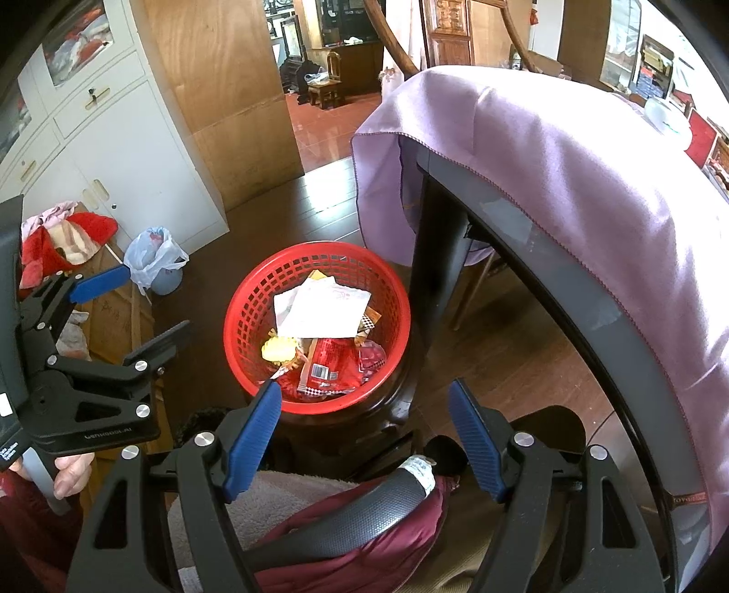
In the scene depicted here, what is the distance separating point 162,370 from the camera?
0.116 metres

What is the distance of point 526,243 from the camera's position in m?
0.203

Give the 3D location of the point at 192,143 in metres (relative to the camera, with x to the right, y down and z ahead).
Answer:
(-0.844, -0.816, 0.987)

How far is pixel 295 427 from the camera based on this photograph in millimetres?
424

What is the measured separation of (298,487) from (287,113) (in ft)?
5.233

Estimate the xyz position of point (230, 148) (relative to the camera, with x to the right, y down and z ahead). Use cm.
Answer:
(-71.8, -86.0, 117.2)

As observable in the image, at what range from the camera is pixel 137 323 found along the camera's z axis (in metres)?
0.827

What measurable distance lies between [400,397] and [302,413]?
0.250m

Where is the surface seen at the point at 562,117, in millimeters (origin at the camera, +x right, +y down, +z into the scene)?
(137, -136, 125)

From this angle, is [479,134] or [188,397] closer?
[479,134]

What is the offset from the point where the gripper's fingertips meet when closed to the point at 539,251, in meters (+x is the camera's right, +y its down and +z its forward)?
(0.138, -0.085, 0.063)

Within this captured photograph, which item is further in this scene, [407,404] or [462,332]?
[462,332]

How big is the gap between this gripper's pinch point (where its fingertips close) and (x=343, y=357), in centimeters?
19.0

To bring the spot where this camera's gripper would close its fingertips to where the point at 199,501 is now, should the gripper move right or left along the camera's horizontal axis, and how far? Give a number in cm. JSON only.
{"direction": "left", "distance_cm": 4.2}

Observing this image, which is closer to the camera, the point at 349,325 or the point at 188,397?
the point at 349,325

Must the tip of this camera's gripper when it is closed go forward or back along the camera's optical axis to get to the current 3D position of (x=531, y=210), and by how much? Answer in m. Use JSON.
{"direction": "forward", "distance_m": 0.037}

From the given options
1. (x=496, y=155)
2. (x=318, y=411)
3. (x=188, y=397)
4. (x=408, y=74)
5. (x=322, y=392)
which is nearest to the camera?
(x=496, y=155)

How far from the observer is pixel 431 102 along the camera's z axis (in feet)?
0.658

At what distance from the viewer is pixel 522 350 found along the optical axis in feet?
2.678

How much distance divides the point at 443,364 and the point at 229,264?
951mm

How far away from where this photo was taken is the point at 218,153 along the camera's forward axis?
1153 millimetres

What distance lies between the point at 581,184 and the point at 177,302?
131.3 centimetres

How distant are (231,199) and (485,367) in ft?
5.041

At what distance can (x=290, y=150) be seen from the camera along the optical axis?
54.16 inches

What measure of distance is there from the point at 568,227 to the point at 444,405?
0.703m

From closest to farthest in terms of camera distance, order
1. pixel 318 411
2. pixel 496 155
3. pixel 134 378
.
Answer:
pixel 134 378 → pixel 496 155 → pixel 318 411

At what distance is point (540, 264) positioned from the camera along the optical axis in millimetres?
198
